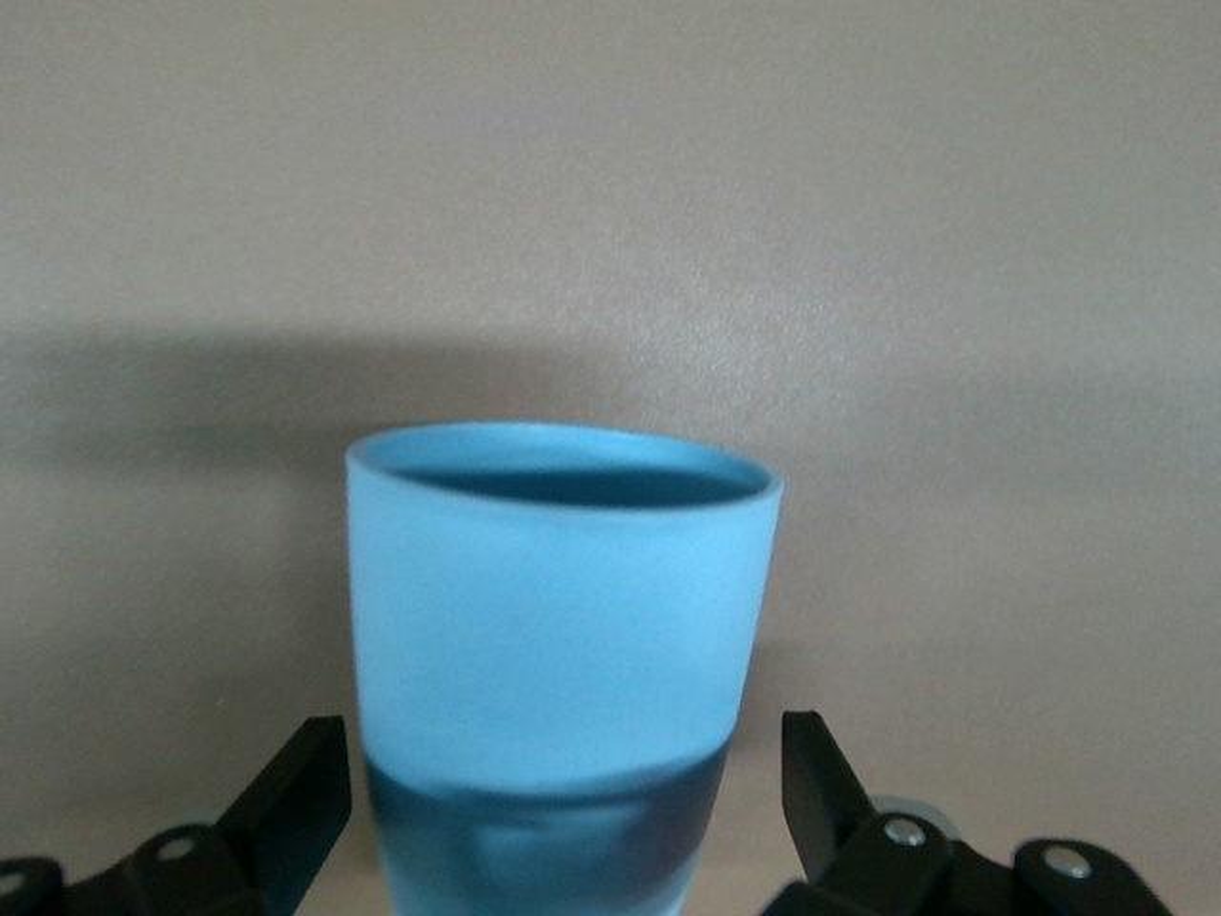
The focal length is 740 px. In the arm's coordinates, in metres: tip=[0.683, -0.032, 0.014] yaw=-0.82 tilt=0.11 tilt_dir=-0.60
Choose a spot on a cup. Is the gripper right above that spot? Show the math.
Cup: pixel (558, 581)
Going straight down, the gripper lands at: (566, 729)
Error right in the image ~ -0.002 m
Error up in the image ~ 0.047 m
Image right, in the arm's axes = (cos(yaw), sin(yaw)) = (cos(-0.82), sin(-0.82)) = (0.682, -0.731)
Image up, in the arm's axes = (-sin(yaw), cos(yaw)) = (0.731, 0.682)
Move = error right * image right + error up * image up = -0.002 * (0.682, -0.731) + 0.047 * (0.731, 0.682) = (0.033, 0.034) m
Target = tip + move = (0.683, -0.032) + (0.033, 0.034) = (0.716, 0.002) m
Distance to move = sqrt(0.033**2 + 0.034**2) = 0.047 m
Lined up (within 0.02 m)? 0.047 >= 0.02, so no
